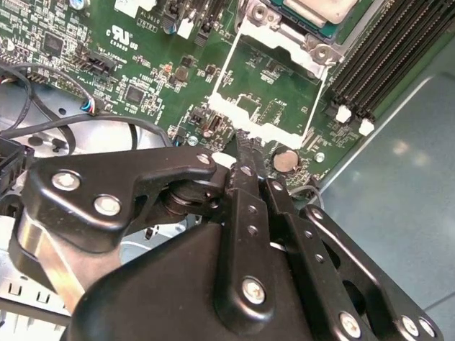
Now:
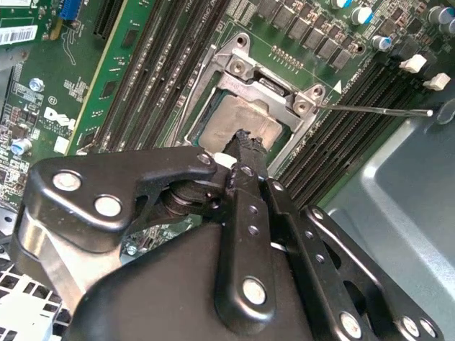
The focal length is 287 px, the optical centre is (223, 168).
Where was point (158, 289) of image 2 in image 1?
on the gripper
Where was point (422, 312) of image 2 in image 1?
on the gripper
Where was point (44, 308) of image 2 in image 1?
hidden
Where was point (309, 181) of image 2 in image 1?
[400, 43]
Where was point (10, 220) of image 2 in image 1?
[64, 112]
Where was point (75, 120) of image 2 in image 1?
out of view
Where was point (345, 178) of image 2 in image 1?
[444, 39]
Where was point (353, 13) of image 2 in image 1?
out of view
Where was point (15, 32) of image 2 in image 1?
out of view
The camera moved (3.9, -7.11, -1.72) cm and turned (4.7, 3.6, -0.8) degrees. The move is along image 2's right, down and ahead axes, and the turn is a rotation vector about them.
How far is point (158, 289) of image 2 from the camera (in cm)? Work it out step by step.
Same point in image 1: it moves with the camera, so can't triangulate
Depth ≈ 5.9 cm
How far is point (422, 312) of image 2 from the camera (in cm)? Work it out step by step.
Same point in image 1: it moves with the camera, so can't triangulate
Depth ≈ 8.7 cm
